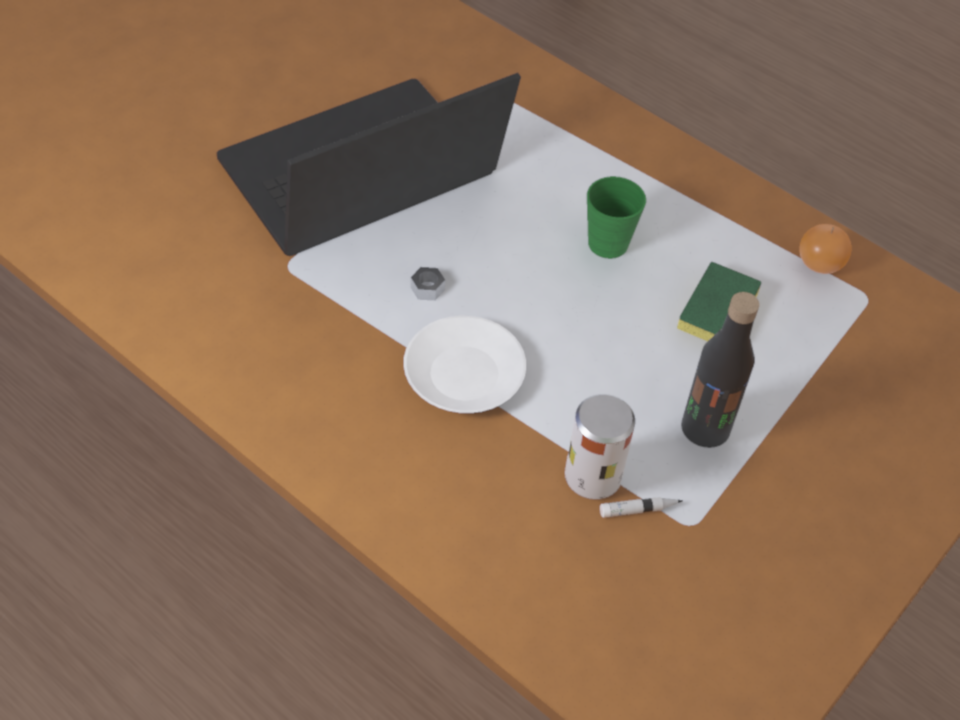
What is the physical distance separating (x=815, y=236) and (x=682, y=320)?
21.8cm

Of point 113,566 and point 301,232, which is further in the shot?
point 113,566

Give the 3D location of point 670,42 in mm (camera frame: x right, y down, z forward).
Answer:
(499, -832, 3453)

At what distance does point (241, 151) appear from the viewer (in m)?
1.816

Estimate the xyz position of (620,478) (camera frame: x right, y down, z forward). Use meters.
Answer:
(0.160, 0.135, 1.499)

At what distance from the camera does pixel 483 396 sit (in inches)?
62.55

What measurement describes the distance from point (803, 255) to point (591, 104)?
1.337 ft

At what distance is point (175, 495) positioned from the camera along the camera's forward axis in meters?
2.544

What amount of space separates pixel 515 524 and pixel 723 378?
0.284 meters

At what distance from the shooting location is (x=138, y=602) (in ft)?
7.881

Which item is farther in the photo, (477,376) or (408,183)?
(408,183)

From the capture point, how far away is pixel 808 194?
3.130 metres

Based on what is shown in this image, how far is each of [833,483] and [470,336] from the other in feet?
1.540

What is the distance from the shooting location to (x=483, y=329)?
5.364 feet

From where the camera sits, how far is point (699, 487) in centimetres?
152.9

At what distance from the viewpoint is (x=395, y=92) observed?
1.905 m

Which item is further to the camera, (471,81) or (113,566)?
(113,566)
